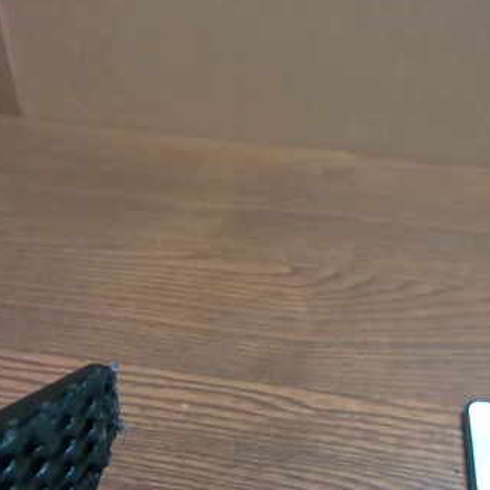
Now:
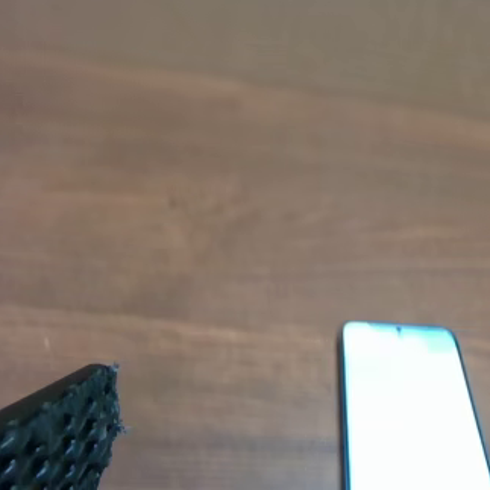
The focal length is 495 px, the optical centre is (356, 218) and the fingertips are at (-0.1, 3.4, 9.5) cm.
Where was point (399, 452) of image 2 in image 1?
out of view
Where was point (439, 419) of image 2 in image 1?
out of view
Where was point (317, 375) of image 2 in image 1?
[442, 453]
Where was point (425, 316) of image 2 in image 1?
out of view
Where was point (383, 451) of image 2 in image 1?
out of view
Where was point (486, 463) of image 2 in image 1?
out of view
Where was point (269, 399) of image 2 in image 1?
[392, 474]
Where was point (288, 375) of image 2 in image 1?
[412, 451]
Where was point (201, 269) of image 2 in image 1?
[322, 337]
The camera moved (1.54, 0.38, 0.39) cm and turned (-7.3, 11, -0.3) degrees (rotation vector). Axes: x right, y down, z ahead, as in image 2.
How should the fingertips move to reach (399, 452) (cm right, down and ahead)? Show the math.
Same point in image 1: out of view, so can't triangulate
Depth: about 24.6 cm
Right of the camera = (x - centre x) * depth / focal length = (399 - 356) * 24.6 / 495 = 2.1 cm
Down from the camera = (y - centre y) * depth / focal length = (452 - 218) * 24.6 / 495 = 11.6 cm
From the fingertips = (right, down, depth) - fingertips = (2.1, 11.6, 24.6) - (-0.1, 3.4, 9.5) = (2.2, 8.2, 15.1) cm
If I closed now, would that point be between the fingertips? no
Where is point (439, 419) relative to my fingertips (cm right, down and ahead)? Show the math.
Same point in image 1: out of view, so can't triangulate
Depth: about 26.4 cm
Right of the camera = (x - centre x) * depth / focal length = (439 - 356) * 26.4 / 495 = 4.4 cm
Down from the camera = (y - centre y) * depth / focal length = (419 - 218) * 26.4 / 495 = 10.7 cm
From the fingertips = (right, down, depth) - fingertips = (4.4, 10.7, 26.4) - (-0.1, 3.4, 9.5) = (4.5, 7.3, 16.9) cm
If I closed now, would that point be between the fingertips? no
